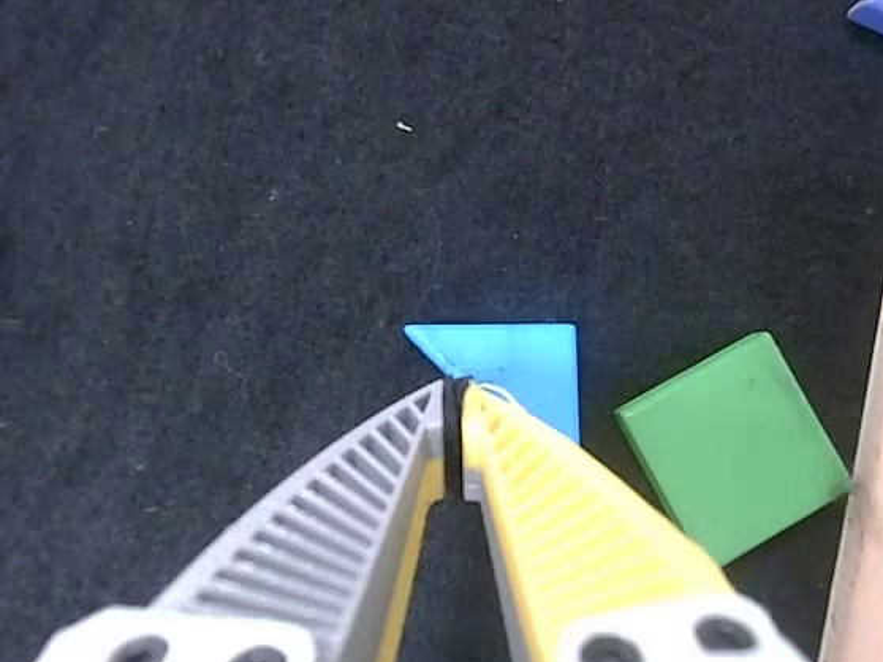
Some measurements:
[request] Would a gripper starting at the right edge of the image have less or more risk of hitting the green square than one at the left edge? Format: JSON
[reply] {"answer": "more"}
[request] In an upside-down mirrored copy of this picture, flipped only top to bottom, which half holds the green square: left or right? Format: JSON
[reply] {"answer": "right"}
